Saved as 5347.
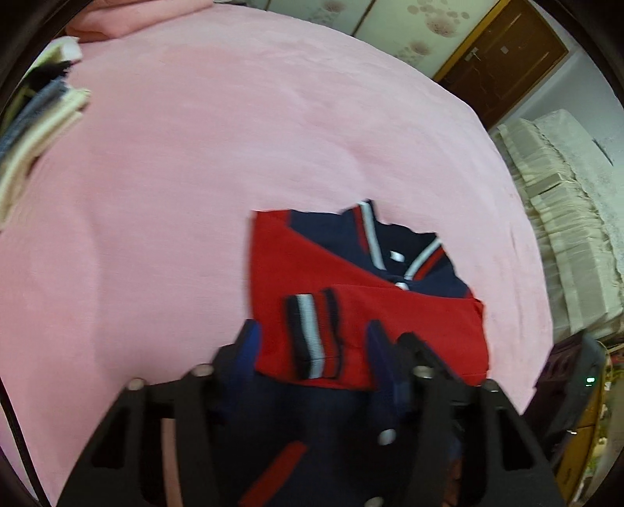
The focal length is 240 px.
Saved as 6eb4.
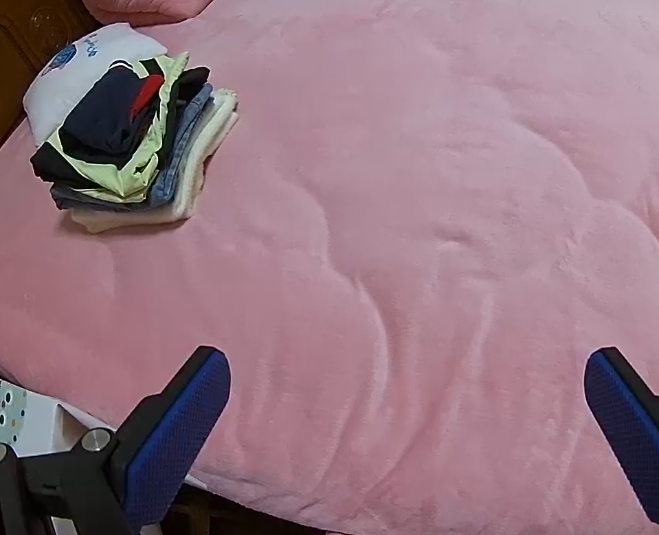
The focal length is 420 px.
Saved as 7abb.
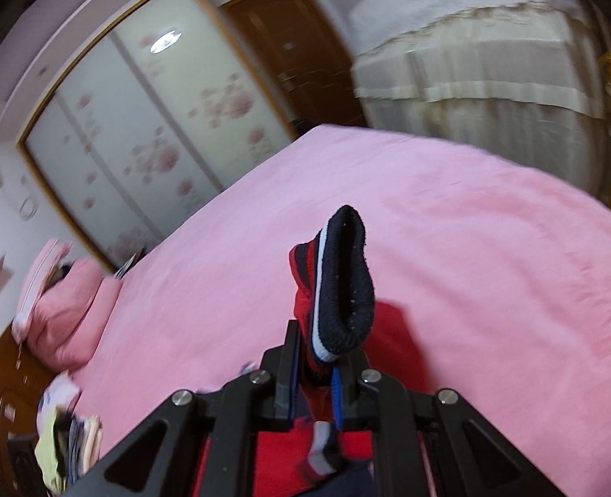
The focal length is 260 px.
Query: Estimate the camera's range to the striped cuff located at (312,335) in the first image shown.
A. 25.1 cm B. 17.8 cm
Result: B
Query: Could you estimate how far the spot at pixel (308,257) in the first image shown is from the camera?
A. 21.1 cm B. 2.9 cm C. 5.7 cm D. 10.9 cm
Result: A
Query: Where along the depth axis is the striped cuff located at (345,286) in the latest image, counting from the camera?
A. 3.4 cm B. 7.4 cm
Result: B
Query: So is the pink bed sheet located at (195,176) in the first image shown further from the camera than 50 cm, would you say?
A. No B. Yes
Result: A
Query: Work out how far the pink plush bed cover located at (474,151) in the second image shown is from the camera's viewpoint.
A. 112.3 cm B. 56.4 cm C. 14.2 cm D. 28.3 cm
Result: B
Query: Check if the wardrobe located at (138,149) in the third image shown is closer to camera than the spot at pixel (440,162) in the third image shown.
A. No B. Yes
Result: A
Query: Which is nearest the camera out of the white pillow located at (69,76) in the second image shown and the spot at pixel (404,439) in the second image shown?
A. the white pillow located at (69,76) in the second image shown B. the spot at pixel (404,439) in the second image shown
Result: B
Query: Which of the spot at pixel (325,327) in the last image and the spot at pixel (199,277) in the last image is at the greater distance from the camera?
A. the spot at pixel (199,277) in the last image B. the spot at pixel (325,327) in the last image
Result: A
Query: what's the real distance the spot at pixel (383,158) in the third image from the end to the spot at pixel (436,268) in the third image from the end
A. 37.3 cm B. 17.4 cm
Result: B
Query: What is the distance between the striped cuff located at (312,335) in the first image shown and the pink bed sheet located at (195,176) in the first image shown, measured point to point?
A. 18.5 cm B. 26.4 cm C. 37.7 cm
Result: A
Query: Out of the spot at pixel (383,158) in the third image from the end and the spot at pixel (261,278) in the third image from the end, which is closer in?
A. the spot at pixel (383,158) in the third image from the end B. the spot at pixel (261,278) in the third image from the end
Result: B
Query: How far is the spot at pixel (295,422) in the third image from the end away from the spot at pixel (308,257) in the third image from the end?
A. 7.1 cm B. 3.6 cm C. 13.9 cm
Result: C
